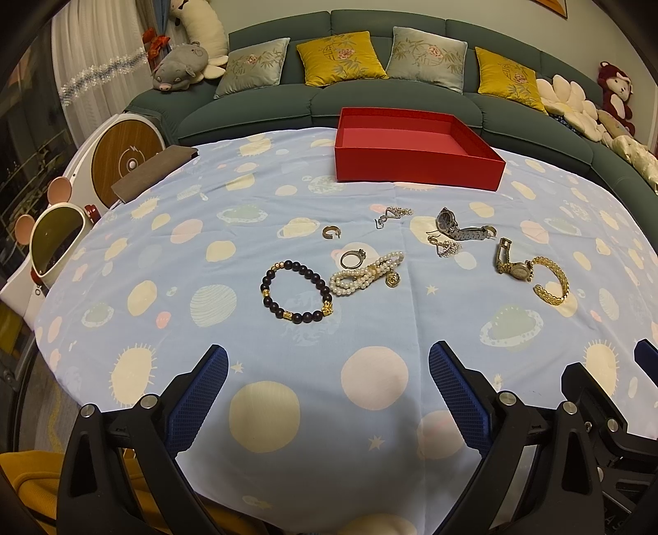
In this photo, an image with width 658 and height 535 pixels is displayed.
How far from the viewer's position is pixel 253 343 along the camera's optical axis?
18.8 cm

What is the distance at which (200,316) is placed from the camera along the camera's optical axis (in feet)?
0.676

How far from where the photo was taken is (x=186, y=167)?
437mm

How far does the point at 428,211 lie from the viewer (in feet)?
0.908

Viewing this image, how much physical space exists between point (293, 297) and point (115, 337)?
204mm

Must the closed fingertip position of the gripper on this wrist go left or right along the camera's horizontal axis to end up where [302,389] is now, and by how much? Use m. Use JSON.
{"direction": "left", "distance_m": 0.019}

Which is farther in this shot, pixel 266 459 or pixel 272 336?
pixel 272 336

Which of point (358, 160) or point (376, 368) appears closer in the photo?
point (376, 368)

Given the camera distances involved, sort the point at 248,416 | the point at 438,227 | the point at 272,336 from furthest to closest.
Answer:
the point at 438,227 → the point at 272,336 → the point at 248,416

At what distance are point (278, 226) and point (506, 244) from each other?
0.255 m

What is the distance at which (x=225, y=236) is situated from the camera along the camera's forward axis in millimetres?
274

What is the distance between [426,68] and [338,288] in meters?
1.355

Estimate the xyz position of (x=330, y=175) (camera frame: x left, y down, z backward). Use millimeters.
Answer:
(1, -143, -344)

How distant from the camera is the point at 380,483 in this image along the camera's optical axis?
0.381 feet

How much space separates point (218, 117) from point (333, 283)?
3.749 feet

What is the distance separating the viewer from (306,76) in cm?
102.5

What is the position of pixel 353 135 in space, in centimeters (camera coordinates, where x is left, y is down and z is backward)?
(-4.6, -27.6, -44.3)

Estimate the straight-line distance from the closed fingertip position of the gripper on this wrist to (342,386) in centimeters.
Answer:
5.2

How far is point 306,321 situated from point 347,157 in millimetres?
215

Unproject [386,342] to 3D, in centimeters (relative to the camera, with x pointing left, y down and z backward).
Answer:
(-4.1, 4.9, -18.1)

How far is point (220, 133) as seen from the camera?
0.954m

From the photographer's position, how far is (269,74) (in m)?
1.017

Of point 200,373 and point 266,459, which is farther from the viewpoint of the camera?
point 266,459

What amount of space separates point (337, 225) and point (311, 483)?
0.779 ft

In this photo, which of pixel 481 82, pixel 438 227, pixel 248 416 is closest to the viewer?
pixel 248 416

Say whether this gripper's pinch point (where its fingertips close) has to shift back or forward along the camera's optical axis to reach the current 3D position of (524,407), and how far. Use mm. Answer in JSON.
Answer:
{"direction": "back", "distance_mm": 73}

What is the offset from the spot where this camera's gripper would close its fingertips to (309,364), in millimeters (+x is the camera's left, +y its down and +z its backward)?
(15, 28, -44)
